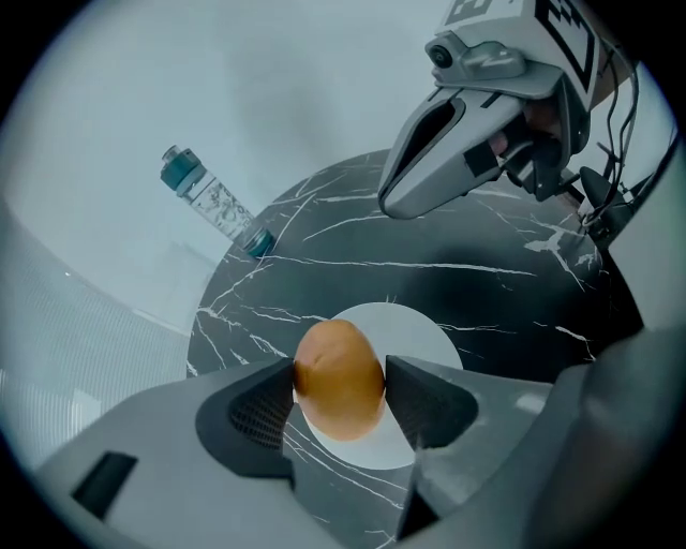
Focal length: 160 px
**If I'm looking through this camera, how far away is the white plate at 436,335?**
126 millimetres

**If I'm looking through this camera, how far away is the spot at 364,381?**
80 millimetres

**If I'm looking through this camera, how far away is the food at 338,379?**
76 millimetres

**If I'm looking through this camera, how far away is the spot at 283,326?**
207 millimetres

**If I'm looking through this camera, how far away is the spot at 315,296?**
212 millimetres

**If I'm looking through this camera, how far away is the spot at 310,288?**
222 millimetres

